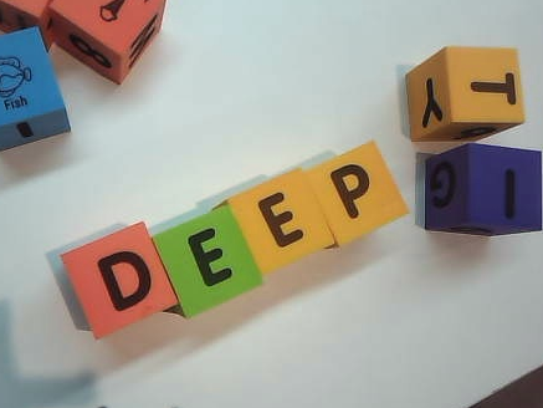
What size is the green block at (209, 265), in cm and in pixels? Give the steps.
Physical span: about 5.0 cm
Endpoints: (190, 221), (225, 301)
Span in the image = sqrt((225 - 190)^2 + (301 - 221)^2) = 87 px
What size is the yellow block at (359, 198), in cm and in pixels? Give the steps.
Physical span: about 4.8 cm
Endpoints: (340, 156), (373, 228)
Span in the image = sqrt((373 - 340)^2 + (228 - 156)^2) = 79 px
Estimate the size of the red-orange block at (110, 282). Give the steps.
Physical span: about 4.9 cm
Endpoints: (78, 296), (161, 261)
Span in the image = sqrt((161 - 78)^2 + (296 - 261)^2) = 90 px
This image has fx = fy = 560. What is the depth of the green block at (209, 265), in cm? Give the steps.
Depth = focal length * physical span / span in the image = 560 * 5.0 / 87 = 32.2 cm
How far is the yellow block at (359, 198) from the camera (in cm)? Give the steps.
Depth = focal length * physical span / span in the image = 560 * 4.8 / 79 = 34.0 cm
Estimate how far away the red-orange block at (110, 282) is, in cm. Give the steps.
Depth = focal length * physical span / span in the image = 560 * 4.9 / 90 = 30.5 cm
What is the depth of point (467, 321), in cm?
39.2
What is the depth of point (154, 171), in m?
0.374
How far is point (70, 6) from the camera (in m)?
0.328
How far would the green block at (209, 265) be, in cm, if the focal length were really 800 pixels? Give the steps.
Depth = focal length * physical span / span in the image = 800 * 5.0 / 87 = 46.0 cm
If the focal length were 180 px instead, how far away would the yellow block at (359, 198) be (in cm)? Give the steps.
Depth = focal length * physical span / span in the image = 180 * 4.8 / 79 = 10.9 cm
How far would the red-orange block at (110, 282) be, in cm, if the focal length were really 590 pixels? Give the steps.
Depth = focal length * physical span / span in the image = 590 * 4.9 / 90 = 32.1 cm
